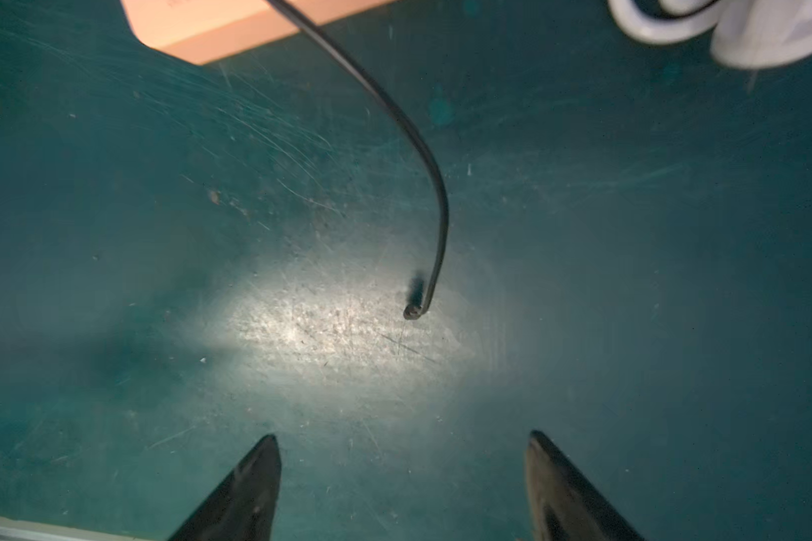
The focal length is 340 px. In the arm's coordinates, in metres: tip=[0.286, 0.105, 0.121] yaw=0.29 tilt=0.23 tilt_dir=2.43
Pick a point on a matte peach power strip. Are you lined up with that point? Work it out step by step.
Matte peach power strip: at (202, 25)
Going straight down, the gripper lands at: (420, 303)
Gap right in the image: about -0.102 m
Gap up in the image: about 0.133 m
Image right, in the arm's axes = (cos(yaw), sin(yaw)) = (cos(0.29), sin(0.29)) = (0.958, 0.286)
Image up, in the arm's axes = (-sin(yaw), cos(yaw)) = (-0.286, 0.958)
Move = gap right * image right + gap up * image up = -0.102 * (0.958, 0.286) + 0.133 * (-0.286, 0.958) = (-0.136, 0.098) m
Goal = tip + move = (0.286, 0.105) + (-0.136, 0.098) = (0.150, 0.203) m
Length of the move = sqrt((-0.136)^2 + 0.098^2) = 0.168 m
Lined up (within 0.02 m)? 0.168 >= 0.02, so no
